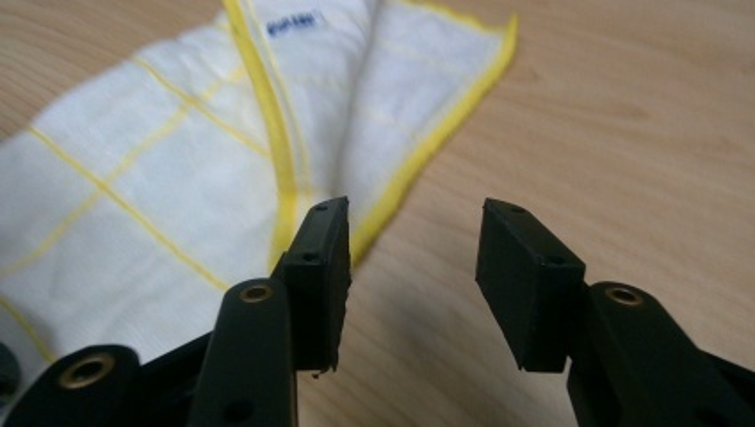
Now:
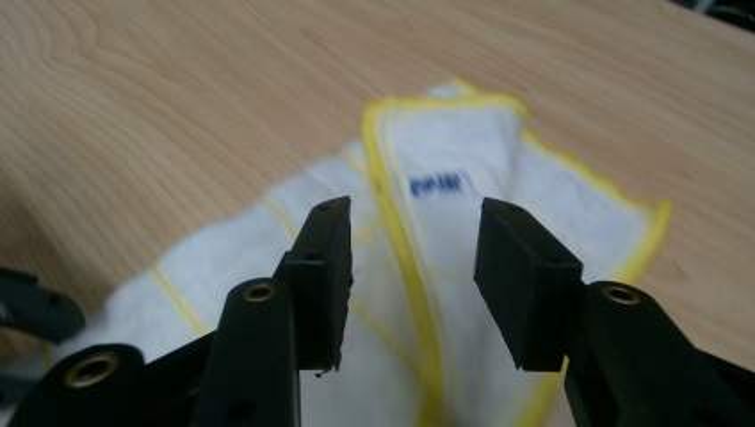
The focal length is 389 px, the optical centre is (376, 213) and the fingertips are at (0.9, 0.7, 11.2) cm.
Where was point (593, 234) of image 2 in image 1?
[453, 56]
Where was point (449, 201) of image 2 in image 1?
[304, 35]
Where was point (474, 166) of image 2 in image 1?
[330, 9]
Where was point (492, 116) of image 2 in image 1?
out of view
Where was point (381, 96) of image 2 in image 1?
out of view
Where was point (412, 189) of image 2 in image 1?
[269, 31]
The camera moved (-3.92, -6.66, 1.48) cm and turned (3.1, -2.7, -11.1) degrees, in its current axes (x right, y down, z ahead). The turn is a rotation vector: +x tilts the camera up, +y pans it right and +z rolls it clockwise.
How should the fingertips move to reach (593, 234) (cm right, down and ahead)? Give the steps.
In image 1: (453, 56)
Lens distortion: small
With the camera's turn undone = (453, 56) rotated by (-3.1, 2.7, 11.1) degrees = (497, 97)
Shift in y = 97 - 234 = -137 px
Pixels from centre = 97 - 213 = -116 px
Depth = (focal length × move down - pixels from centre × move ahead) / shift = (389 × (-6.66) - (-116) × 1.48) / (-137) = (-2590.74 - (-171.68)) / (-137) = -2419.06 / (-137) = 17.7 cm
Right of the camera = (x - centre x) × depth / focal length = (593 - 376) × 17.7 / 389 = 9.9 cm
Down from the camera = (y - centre y) × depth / focal length = (234 - 213) × 17.7 / 389 = 1.0 cm
From the fingertips = (right, down, depth) - fingertips = (9.9, 1.0, 17.7) - (0.9, 0.7, 11.2) = (9.0, 0.3, 6.5) cm
Is that point where the fingertips would close? no
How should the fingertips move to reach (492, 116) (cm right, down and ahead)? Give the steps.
In image 1: out of view, so can't triangulate
Estimated depth ≈ 20.9 cm
Right of the camera = (x - centre x) × depth / focal length = (492 - 376) × 20.9 / 389 = 6.2 cm
Down from the camera = (y - centre y) × depth / focal length = (116 - 213) × 20.9 / 389 = -5.2 cm
From the fingertips = (right, down, depth) - fingertips = (6.2, -5.2, 20.9) - (0.9, 0.7, 11.2) = (5.3, -5.9, 9.7) cm
Is that point where the fingertips would close? no
